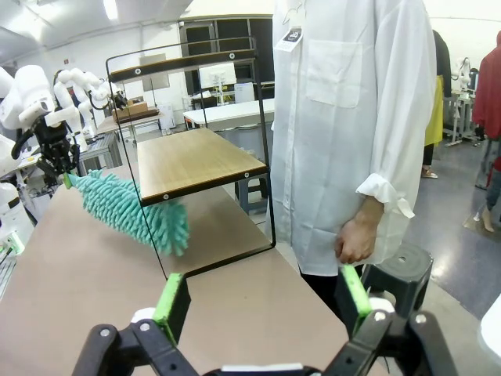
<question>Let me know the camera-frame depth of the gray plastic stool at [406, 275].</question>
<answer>roughly 36.1 in</answer>
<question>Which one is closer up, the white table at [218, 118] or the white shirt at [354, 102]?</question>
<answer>the white shirt</answer>
